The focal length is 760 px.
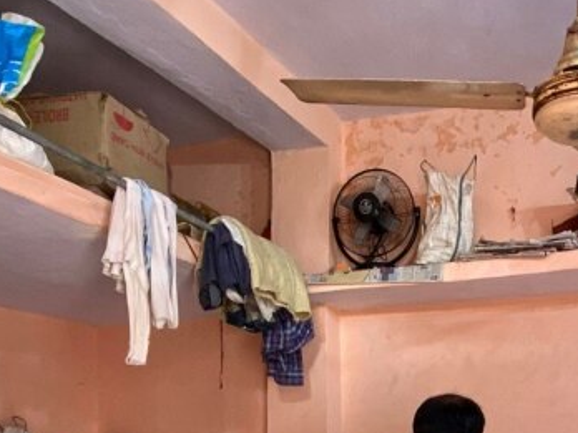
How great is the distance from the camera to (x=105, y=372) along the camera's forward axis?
4106 mm

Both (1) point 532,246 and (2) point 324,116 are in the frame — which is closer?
(1) point 532,246

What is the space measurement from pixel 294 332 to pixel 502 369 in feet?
2.88

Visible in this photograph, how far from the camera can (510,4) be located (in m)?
2.49

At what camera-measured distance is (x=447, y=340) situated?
10.5 feet

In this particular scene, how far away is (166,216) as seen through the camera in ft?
8.34

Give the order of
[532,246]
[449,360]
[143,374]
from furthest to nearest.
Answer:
[143,374]
[449,360]
[532,246]

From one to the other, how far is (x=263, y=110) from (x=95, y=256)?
0.85m

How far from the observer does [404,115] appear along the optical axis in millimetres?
3406

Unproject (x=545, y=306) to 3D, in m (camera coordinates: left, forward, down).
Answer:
(-1.06, 3.01, 0.37)

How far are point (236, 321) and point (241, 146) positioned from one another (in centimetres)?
120

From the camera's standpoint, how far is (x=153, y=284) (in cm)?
244

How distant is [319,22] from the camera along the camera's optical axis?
8.92 ft

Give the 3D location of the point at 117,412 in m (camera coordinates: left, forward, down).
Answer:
(0.82, 4.03, 0.99)

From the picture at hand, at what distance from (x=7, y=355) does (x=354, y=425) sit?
1596 mm

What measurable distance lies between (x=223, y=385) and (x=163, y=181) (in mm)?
1107

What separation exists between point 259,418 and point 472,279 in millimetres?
1344

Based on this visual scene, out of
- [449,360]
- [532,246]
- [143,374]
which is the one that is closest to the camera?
[532,246]

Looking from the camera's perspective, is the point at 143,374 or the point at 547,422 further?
the point at 143,374

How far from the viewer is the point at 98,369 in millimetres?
4118

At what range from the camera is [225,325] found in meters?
3.81

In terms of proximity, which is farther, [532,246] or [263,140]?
[263,140]

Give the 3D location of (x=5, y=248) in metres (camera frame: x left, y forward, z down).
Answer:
(0.86, 2.69, 0.12)
